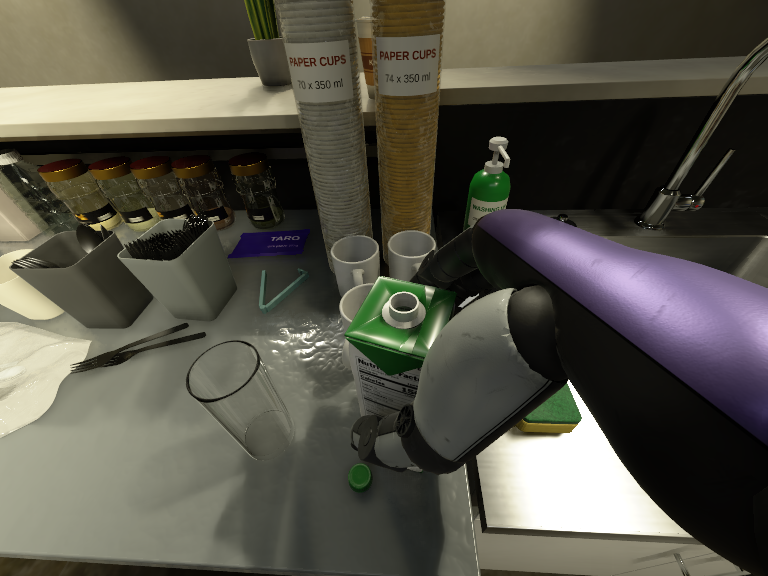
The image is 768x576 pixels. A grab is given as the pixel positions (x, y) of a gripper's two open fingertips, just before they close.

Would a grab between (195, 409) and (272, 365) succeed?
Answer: Yes

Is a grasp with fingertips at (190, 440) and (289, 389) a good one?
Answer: No

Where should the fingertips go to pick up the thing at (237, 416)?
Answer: [[190, 416], [273, 358]]

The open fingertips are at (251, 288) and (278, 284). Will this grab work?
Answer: No

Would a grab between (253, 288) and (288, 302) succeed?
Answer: No

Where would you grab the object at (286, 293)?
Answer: [[257, 291], [304, 287]]

